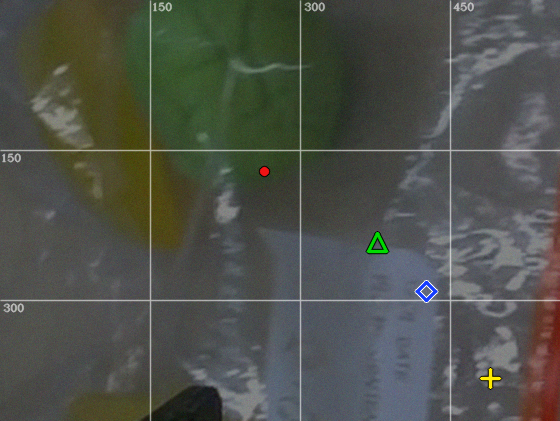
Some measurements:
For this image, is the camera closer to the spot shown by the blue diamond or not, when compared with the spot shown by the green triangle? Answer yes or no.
yes
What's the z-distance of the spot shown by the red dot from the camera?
273 mm
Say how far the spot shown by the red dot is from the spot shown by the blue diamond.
67 mm
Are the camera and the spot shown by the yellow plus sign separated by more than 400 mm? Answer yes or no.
no
